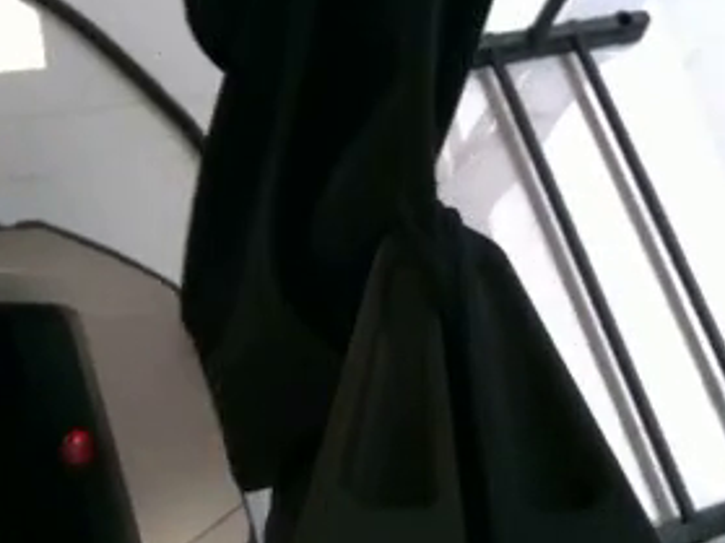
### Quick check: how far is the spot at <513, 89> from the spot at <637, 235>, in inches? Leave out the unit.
10.9

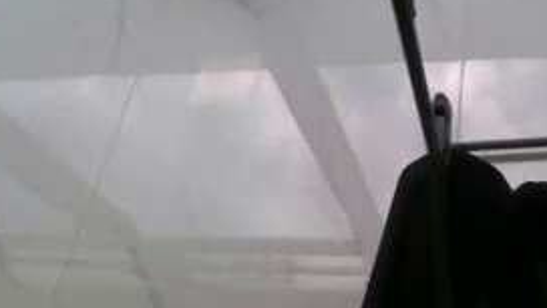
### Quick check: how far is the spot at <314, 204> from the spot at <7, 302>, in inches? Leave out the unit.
25.9

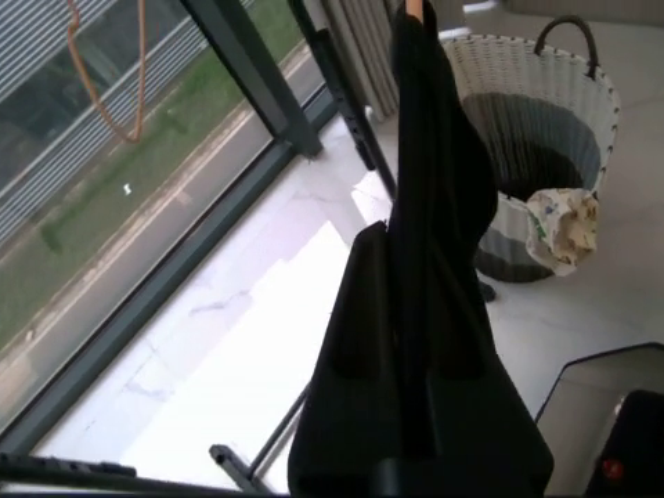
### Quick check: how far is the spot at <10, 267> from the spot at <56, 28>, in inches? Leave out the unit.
24.6

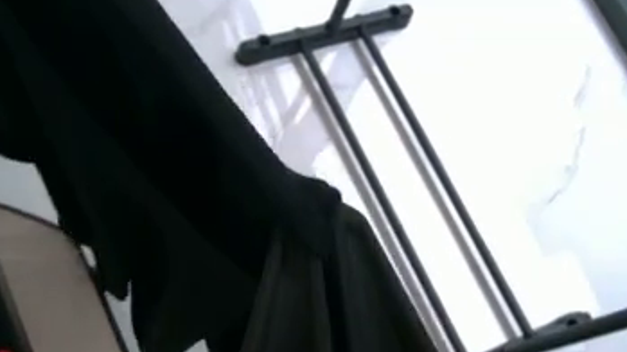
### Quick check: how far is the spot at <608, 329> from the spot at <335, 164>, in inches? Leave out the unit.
21.2

